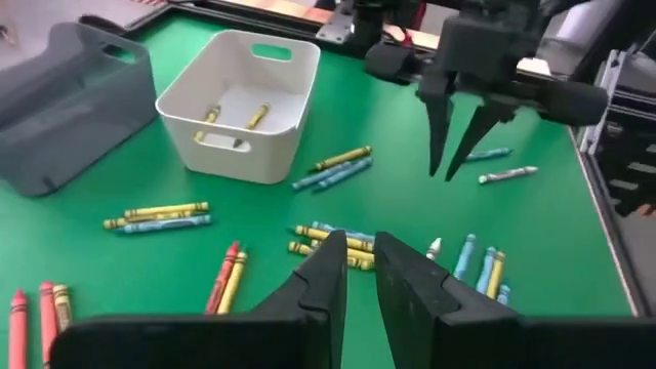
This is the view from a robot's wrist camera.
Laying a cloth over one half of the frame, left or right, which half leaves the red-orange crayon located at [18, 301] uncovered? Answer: Right.
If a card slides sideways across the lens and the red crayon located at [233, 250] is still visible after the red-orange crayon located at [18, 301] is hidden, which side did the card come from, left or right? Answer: Left.
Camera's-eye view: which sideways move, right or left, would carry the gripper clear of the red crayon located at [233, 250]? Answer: Right.
